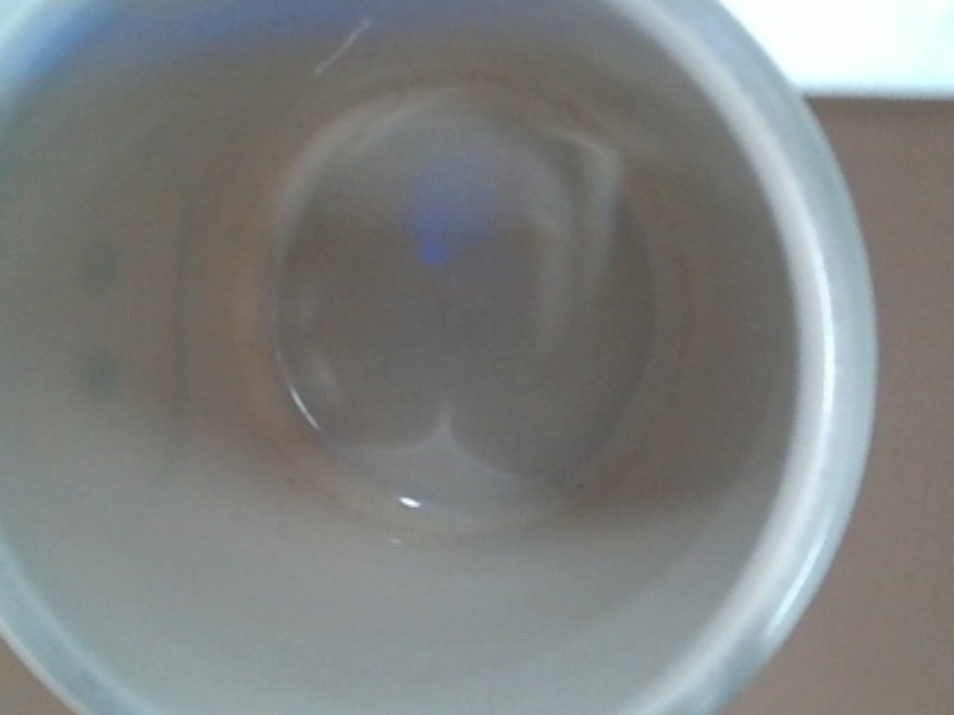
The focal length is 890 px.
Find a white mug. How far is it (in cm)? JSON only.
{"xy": [386, 343], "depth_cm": 17.2}
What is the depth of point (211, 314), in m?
0.150
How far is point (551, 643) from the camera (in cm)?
11.3
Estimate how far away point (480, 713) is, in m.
0.101
